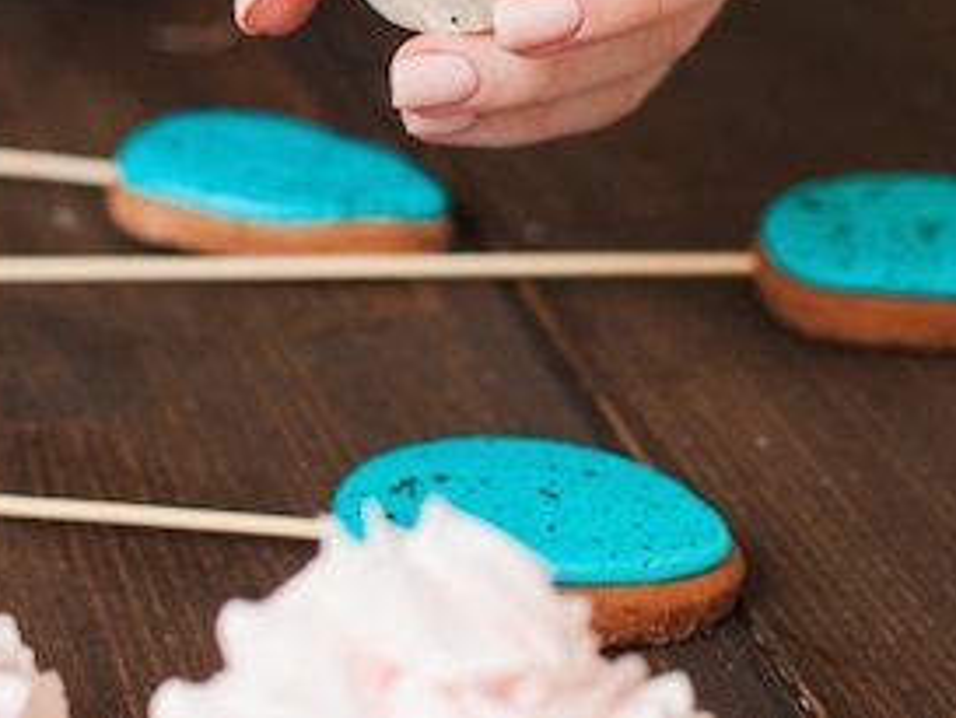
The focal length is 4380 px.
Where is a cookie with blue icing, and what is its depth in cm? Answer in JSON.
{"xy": [572, 523], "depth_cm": 65.4}
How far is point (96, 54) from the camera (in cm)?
84.2
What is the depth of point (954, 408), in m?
0.706
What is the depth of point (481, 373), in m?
0.718
